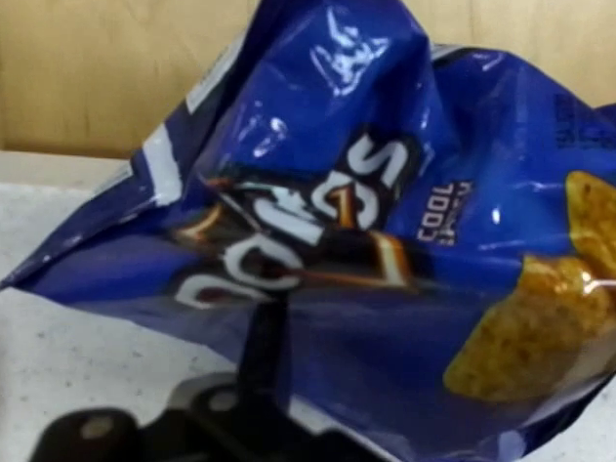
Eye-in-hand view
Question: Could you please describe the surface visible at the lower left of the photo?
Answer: It is a pale, speckled surface that meets a light wood panel at the back.

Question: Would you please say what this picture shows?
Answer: A robot's black gripper is in front of a crinkled blue bag of Cool Ranch Doritos, with a pale speckled surface and a wooden panel behind it.

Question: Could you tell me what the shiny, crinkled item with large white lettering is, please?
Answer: It is a bag of Doritos tortilla chips.

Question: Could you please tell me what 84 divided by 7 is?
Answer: 84 divided by 7 is 12.

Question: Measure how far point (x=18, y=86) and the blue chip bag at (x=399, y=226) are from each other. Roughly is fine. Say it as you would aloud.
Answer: twenty-six centimetres

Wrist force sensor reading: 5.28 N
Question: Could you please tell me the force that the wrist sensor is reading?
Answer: 5.28 N

